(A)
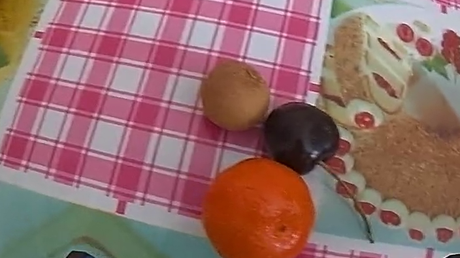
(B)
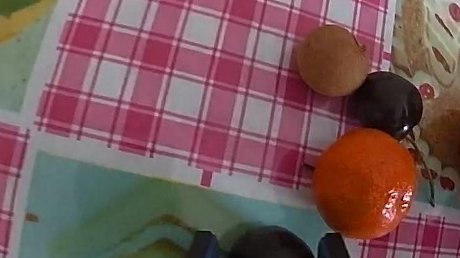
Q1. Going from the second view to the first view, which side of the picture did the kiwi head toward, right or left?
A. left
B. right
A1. A. left

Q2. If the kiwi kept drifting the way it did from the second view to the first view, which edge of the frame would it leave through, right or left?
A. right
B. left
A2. B. left

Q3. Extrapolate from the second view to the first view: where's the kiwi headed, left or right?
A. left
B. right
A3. A. left

